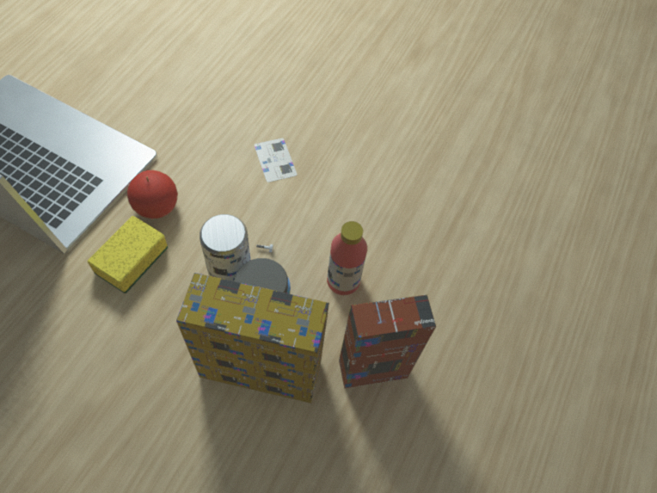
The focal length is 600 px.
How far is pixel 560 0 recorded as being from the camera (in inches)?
51.60

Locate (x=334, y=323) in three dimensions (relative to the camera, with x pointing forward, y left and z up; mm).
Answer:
(896, -10, -115)

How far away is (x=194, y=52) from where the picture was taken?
1162 millimetres

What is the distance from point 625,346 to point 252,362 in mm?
572

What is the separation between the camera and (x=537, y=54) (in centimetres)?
121.8

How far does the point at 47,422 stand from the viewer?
2.623 ft

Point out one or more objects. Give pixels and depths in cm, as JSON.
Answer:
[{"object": "bottle", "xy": [346, 259], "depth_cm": 82.7}, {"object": "can", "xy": [224, 245], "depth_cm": 81.1}, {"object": "box", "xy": [384, 340], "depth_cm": 70.0}, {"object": "sponge", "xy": [128, 254], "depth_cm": 89.0}]

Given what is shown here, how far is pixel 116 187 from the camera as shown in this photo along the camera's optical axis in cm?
98.0

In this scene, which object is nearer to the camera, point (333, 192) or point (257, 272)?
point (257, 272)

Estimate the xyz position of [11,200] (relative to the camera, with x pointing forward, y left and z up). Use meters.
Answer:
(0.791, 0.418, 0.060)

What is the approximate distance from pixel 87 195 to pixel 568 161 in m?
0.838

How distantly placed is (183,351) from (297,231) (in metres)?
0.261

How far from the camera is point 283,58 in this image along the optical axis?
3.838 feet

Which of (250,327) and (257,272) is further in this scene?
(257,272)

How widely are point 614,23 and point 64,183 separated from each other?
3.782 ft

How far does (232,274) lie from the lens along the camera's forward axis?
86.0 centimetres

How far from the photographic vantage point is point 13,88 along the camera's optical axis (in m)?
1.074

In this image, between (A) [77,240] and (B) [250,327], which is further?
(A) [77,240]
